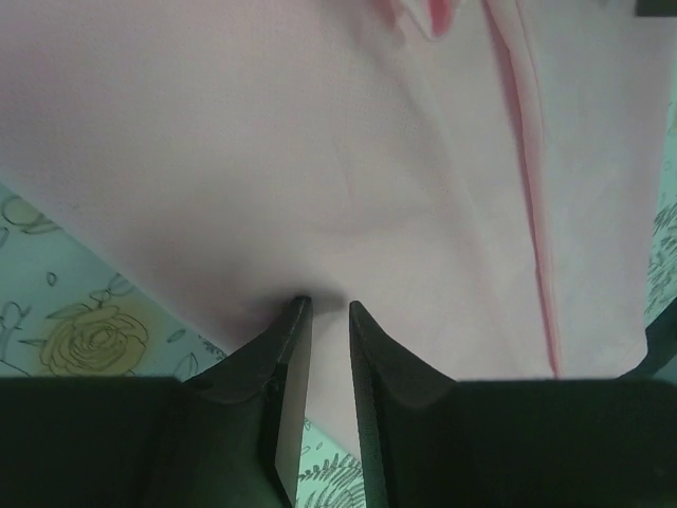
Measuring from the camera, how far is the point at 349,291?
15.9 cm

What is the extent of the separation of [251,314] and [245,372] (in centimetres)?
6.1

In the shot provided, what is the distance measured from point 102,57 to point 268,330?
0.241 feet

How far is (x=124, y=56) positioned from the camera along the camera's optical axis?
0.091 m

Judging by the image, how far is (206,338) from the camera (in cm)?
13.7

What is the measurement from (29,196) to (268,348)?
2.56 inches

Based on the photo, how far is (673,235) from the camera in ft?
1.049

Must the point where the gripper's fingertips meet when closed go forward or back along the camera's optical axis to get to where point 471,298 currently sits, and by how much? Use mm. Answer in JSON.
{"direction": "forward", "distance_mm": 56}

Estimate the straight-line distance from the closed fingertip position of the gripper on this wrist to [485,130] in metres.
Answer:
0.093

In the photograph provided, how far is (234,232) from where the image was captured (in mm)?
125

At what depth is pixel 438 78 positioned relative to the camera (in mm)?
138

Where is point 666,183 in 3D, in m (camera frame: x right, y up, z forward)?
(0.224, 0.049, 0.273)

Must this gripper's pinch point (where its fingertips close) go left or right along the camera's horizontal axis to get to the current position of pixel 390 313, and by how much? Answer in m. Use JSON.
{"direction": "right", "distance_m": 0.027}

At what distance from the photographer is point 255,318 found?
143 mm

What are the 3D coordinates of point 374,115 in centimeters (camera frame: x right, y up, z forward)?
(1.4, 4.5, 13.1)

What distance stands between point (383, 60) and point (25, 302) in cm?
11.8

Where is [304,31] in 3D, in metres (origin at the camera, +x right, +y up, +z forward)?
(-0.007, 0.060, 0.110)

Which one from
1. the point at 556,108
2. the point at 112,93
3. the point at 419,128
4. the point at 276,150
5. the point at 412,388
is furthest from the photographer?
the point at 556,108

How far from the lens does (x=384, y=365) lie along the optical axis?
3.39 inches

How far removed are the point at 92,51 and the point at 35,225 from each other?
0.043m

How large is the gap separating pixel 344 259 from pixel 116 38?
94 mm

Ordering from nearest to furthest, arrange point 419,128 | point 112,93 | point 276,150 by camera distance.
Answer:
point 112,93, point 276,150, point 419,128

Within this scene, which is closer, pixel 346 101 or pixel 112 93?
pixel 112 93

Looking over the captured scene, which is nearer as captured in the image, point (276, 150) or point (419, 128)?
point (276, 150)

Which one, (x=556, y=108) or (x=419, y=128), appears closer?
(x=419, y=128)

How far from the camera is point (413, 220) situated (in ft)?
0.529

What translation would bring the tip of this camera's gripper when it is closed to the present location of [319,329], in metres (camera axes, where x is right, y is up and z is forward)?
(-0.003, -0.010, 0.011)
